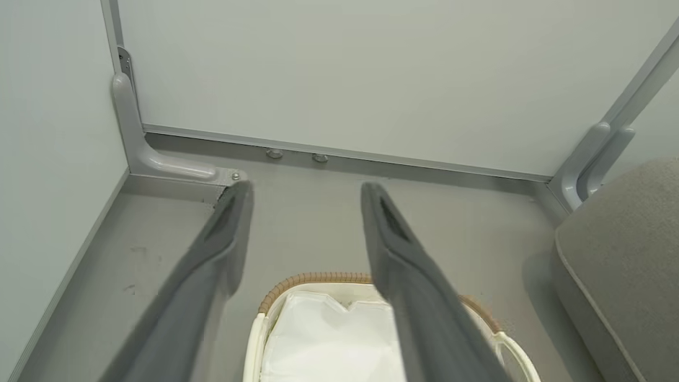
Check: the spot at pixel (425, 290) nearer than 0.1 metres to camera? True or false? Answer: true
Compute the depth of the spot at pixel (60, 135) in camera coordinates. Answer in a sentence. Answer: The distance from the camera to the spot at pixel (60, 135) is 0.36 metres.
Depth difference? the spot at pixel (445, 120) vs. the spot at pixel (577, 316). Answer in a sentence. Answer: In this image, the spot at pixel (445, 120) is behind the spot at pixel (577, 316) by roughly 0.13 metres.
